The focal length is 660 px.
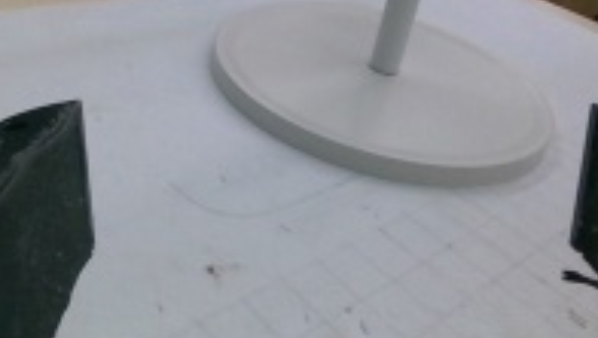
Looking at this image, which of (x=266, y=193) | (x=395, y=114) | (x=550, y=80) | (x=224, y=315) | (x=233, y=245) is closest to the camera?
(x=224, y=315)

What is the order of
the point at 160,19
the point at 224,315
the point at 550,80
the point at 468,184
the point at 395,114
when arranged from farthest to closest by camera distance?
1. the point at 550,80
2. the point at 160,19
3. the point at 395,114
4. the point at 468,184
5. the point at 224,315

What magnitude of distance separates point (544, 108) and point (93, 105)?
0.270 m

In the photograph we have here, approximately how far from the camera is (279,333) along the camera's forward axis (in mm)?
238

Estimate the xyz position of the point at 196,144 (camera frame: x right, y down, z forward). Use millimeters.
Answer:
(-50, -12, 324)

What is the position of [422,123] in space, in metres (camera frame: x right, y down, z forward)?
(0.068, -0.026, 0.368)

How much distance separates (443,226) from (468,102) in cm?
11.8

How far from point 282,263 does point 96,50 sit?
19.3 centimetres

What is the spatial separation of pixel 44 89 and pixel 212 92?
0.089 m

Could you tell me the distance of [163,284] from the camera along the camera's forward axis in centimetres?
24.5

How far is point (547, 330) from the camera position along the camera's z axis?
0.881 ft

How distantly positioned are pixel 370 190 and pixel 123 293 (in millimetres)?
133

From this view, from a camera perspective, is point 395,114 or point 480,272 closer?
point 480,272

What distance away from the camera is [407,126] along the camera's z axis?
14.15 inches

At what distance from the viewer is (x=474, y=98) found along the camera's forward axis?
40.6 centimetres

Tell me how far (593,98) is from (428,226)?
236 mm

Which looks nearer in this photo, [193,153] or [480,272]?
[480,272]

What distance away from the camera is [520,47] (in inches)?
21.11

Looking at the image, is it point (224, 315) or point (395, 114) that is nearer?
point (224, 315)

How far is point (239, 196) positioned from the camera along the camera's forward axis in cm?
29.7

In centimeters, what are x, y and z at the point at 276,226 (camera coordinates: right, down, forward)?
(-1.0, 2.4, 28.5)

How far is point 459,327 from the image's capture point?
0.850ft

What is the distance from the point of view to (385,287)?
0.269 meters
